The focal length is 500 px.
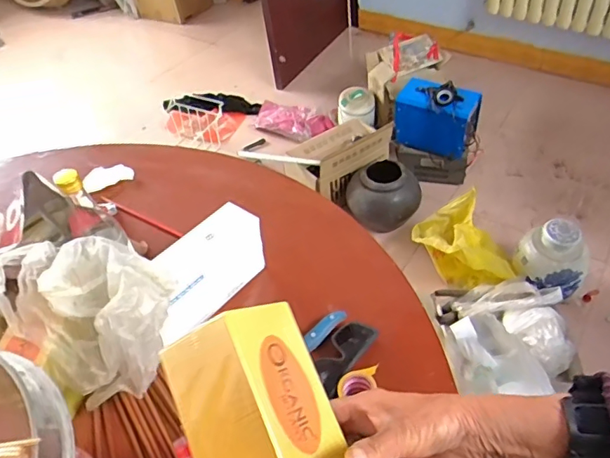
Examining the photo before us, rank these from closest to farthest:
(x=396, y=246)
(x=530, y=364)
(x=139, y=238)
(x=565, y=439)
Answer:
(x=565, y=439) < (x=139, y=238) < (x=530, y=364) < (x=396, y=246)

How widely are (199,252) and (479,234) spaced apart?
1002mm

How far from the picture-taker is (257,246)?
821mm

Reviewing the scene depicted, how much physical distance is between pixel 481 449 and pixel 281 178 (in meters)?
0.713

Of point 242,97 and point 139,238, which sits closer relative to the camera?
point 139,238

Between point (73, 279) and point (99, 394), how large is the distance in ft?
0.531

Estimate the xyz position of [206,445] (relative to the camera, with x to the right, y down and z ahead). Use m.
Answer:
(-0.064, 0.144, 0.339)

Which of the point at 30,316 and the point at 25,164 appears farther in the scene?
the point at 25,164

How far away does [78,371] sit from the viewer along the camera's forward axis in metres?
0.639

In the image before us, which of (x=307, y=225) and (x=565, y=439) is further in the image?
(x=307, y=225)

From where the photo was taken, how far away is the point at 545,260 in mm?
1443

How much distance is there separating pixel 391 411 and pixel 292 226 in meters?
0.569

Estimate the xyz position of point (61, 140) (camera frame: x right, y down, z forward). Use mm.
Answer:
(-1233, -453, 2658)

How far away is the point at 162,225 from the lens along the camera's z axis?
3.159ft

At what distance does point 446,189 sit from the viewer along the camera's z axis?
6.630 ft

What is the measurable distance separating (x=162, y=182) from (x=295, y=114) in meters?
1.372

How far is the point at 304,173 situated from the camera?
6.122 feet

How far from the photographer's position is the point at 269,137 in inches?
89.56

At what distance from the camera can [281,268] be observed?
859mm

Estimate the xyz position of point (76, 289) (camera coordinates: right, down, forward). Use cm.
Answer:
(-28.1, 7.4, 64.7)

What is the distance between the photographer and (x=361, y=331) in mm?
746

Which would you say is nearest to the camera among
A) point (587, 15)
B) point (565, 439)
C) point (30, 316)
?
point (565, 439)

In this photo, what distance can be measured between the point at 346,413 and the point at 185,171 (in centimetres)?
77.1
